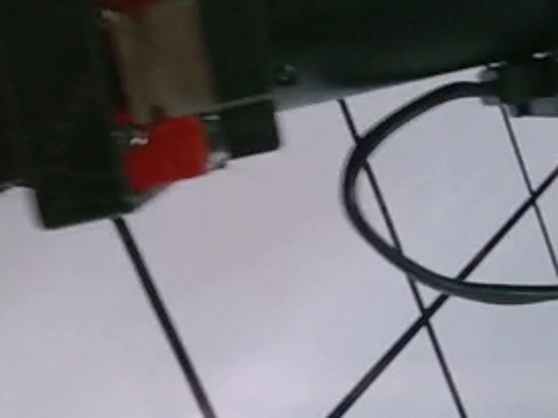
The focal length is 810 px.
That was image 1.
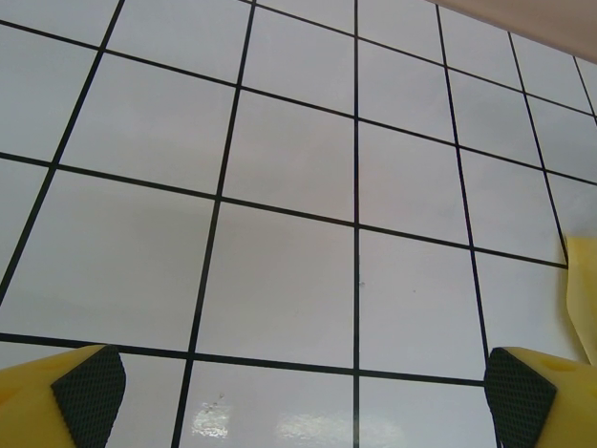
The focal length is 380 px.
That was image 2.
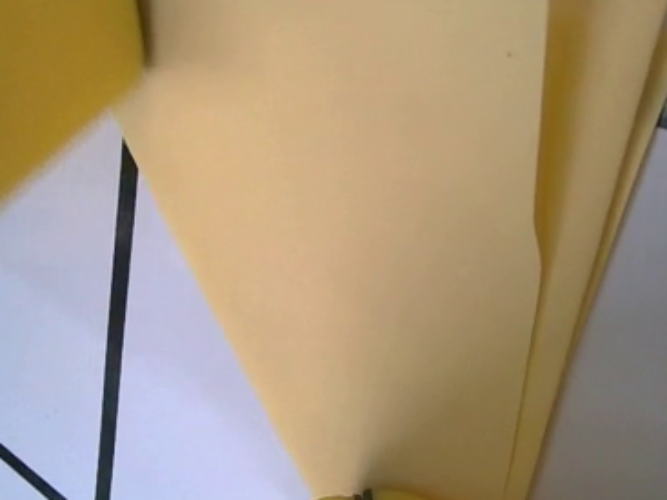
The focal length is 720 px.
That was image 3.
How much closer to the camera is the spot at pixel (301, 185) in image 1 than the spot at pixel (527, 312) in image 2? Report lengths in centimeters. 5.1 cm
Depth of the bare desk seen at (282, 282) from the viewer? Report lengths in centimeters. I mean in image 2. Approx. 24.0 cm
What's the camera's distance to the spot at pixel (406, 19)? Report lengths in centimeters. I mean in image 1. Approx. 9.0 cm
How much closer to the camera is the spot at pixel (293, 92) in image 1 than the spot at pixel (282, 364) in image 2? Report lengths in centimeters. 12.5 cm
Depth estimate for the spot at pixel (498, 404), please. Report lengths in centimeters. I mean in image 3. Approx. 7.9 cm
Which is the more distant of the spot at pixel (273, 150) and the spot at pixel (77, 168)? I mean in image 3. The spot at pixel (77, 168)
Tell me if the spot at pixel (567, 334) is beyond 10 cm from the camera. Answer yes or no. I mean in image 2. Yes
